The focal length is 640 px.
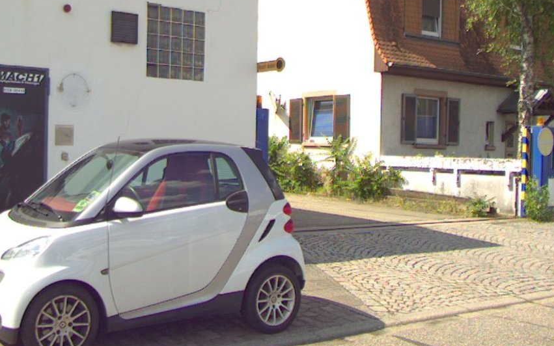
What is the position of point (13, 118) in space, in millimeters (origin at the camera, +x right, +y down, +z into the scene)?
(-3298, -657, 7604)

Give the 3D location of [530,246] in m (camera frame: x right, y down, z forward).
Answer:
(3.69, 1.04, 10.47)

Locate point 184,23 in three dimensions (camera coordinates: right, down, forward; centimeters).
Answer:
(-138, -213, 932)

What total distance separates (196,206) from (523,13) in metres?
14.0

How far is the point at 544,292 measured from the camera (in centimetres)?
754

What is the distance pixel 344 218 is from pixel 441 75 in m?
9.45

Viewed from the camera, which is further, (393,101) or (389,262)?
(393,101)

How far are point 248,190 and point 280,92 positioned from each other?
1659cm

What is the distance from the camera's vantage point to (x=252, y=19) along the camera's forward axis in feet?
33.3

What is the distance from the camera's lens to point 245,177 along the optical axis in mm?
5431

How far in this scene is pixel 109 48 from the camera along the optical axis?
27.7 feet

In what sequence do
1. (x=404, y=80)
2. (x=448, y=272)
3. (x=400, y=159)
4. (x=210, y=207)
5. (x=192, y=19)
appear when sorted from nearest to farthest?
(x=210, y=207)
(x=448, y=272)
(x=192, y=19)
(x=400, y=159)
(x=404, y=80)

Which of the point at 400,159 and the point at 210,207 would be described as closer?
the point at 210,207

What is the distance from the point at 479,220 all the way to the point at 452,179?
11.5ft

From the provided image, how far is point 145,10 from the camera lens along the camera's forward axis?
883 cm

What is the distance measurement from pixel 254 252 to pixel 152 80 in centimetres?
432

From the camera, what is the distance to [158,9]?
9.09 m

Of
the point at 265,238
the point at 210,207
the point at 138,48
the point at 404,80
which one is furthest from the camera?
the point at 404,80

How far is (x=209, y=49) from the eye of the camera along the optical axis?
31.3 ft

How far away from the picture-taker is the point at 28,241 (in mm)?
4273

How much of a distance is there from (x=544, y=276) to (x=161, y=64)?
548cm

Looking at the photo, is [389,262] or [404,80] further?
[404,80]

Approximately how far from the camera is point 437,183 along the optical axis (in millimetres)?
17339
